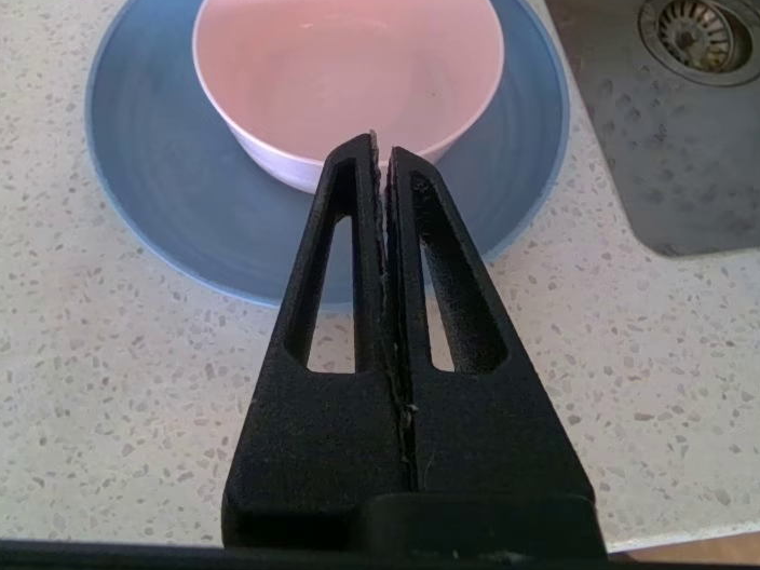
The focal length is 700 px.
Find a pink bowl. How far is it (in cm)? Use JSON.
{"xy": [350, 45], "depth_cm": 31.9}
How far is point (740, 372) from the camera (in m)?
0.262
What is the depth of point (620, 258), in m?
0.283
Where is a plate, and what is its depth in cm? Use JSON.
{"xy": [205, 207], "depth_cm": 28.0}
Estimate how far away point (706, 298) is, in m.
0.276
